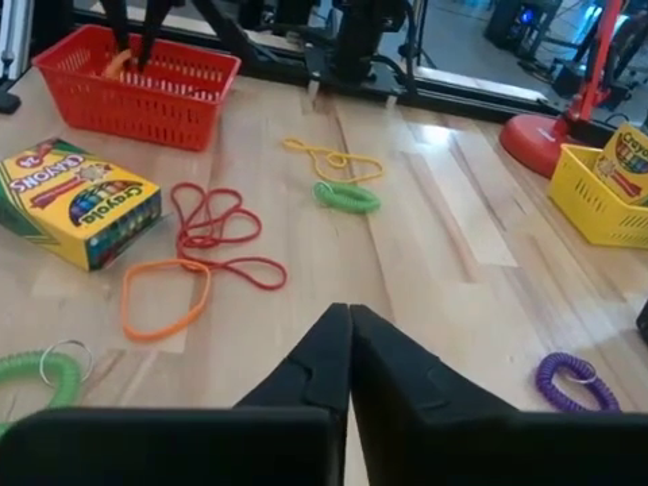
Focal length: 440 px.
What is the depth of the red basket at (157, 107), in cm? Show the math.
Physical size ≈ 14.7 cm
Edge pixels: (35, 65), (220, 106)
Size in the image = √((220 - 35)² + (106 - 65)²) = 189 px
Depth = focal length · physical size / size in the image = 440 · 14.7 / 189 = 34.2 cm
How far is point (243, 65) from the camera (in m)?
0.550
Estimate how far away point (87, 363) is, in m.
0.232
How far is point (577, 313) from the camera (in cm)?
35.5
